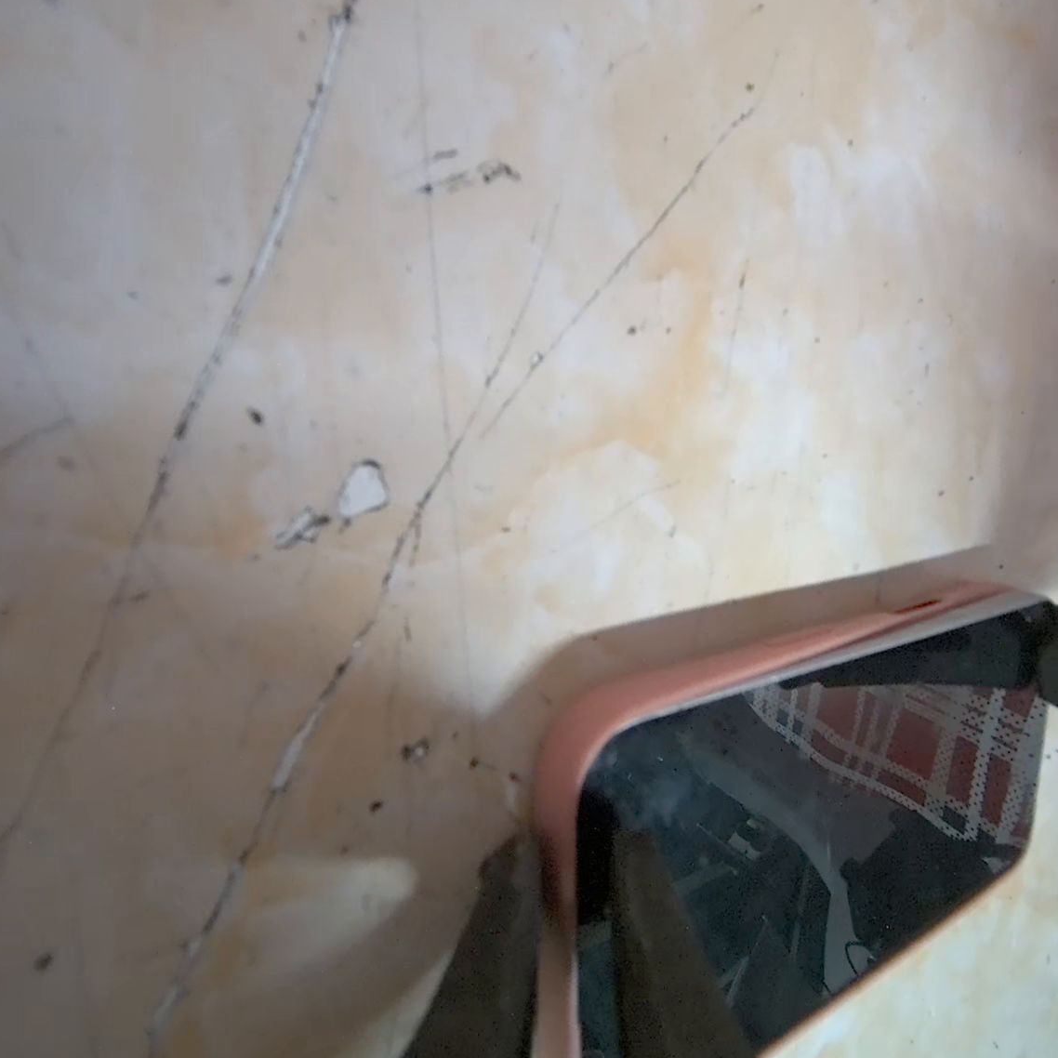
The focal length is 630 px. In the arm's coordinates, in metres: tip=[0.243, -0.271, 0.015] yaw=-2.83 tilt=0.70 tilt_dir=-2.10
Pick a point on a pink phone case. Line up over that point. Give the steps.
Pink phone case: pixel (637, 698)
Spot straight below the gripper: (567, 880)
Offset right in the picture ~ 0.012 m
Offset up in the picture ~ 0.024 m
Picture right, in the arm's axes = (cos(yaw), sin(yaw)) = (cos(-2.83), sin(-2.83)) = (-0.952, -0.307)
Picture up, in the arm's axes = (-sin(yaw), cos(yaw)) = (0.307, -0.952)
Move = offset right * picture right + offset up * picture up = 0.012 * (-0.952, -0.307) + 0.024 * (0.307, -0.952) = (-0.004, -0.027) m
Goal = tip + move = (0.243, -0.271) + (-0.004, -0.027) = (0.239, -0.298) m
Distance to move = sqrt((-0.004)**2 + (-0.027)**2) = 0.027 m
Lined up before moving (within 0.02 m)? 0.027 >= 0.02, so no
